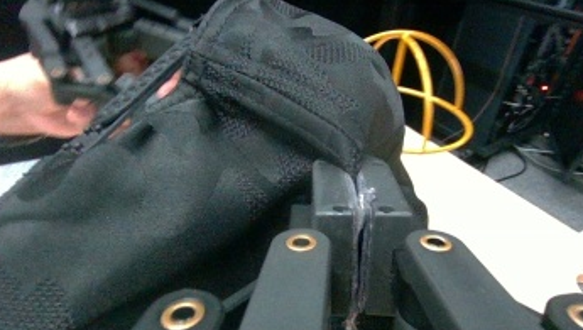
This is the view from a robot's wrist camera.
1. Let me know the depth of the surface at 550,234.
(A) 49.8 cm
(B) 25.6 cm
A
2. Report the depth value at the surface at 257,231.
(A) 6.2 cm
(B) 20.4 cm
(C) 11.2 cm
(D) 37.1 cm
C
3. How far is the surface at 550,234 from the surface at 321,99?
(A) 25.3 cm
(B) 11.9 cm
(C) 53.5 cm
C
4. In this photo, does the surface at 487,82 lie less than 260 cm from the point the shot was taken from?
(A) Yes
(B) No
A
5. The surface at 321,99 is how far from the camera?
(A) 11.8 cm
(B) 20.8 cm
A
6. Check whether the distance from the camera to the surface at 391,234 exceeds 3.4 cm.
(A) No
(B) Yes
B
